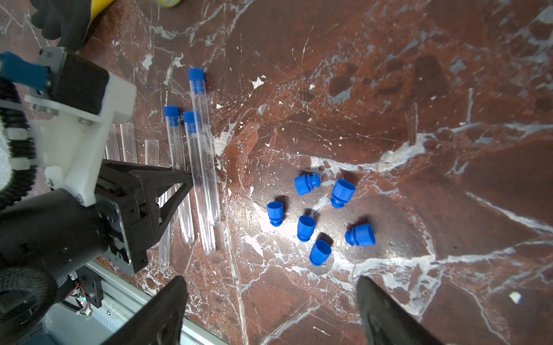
The end effector reaches the blue stopper at column 344, row 189 with its fingertips after moving 2 inches right, 0 inches up and 3 inches forward.
Relative to my fingers, the bright-blue plastic stopper at column 360, row 236 is on my right.
Projected onto the approach axis, the distance from the fingertips to the test tube at column 200, row 188 comes to 5 inches.
